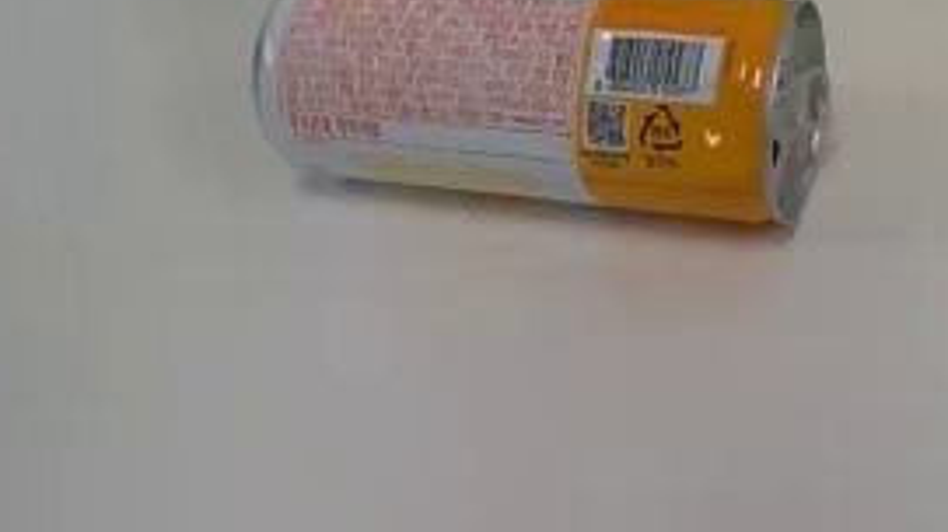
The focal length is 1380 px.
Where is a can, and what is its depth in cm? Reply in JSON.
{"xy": [659, 103], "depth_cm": 30.3}
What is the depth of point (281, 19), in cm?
33.9
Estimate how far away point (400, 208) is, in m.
0.355
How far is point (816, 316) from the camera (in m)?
0.304
